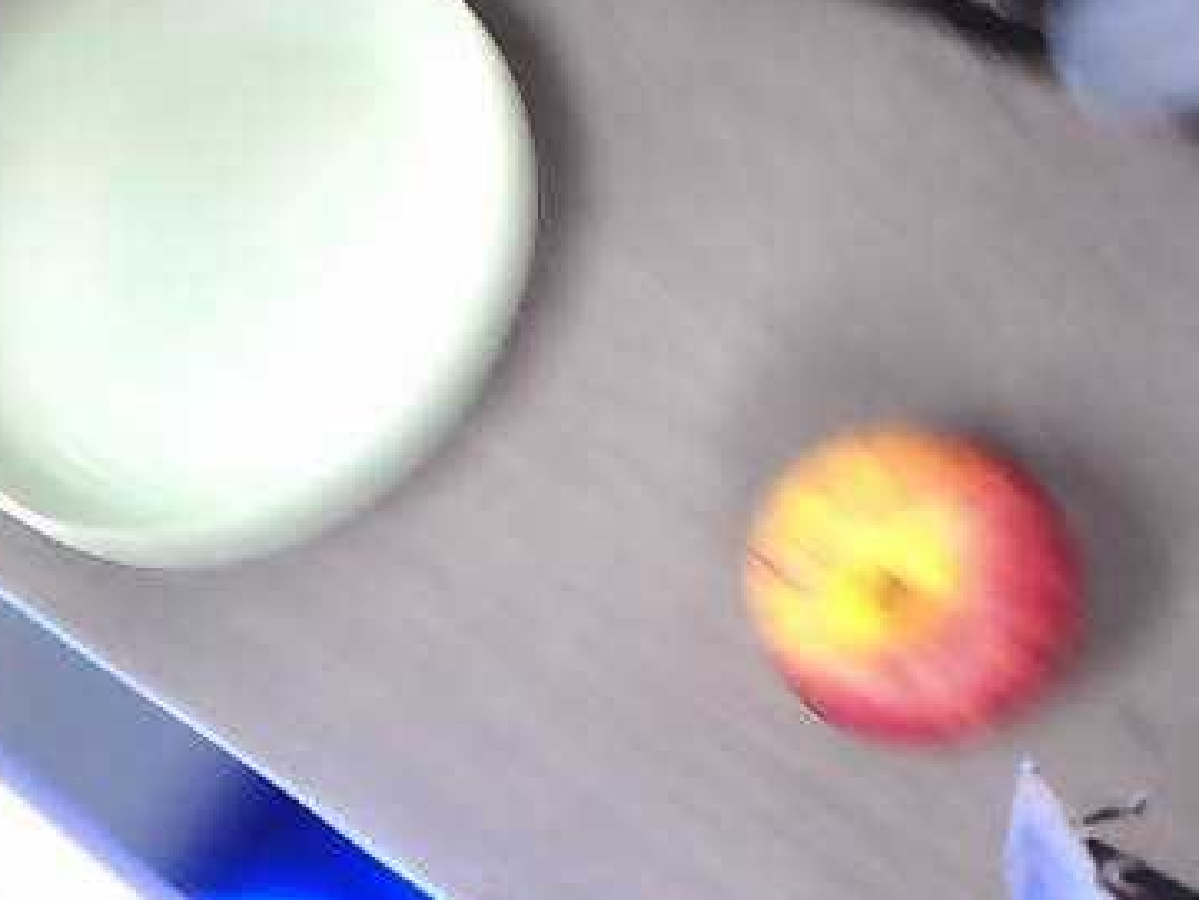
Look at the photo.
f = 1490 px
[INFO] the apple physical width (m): 0.071
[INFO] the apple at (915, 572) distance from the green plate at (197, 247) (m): 0.246
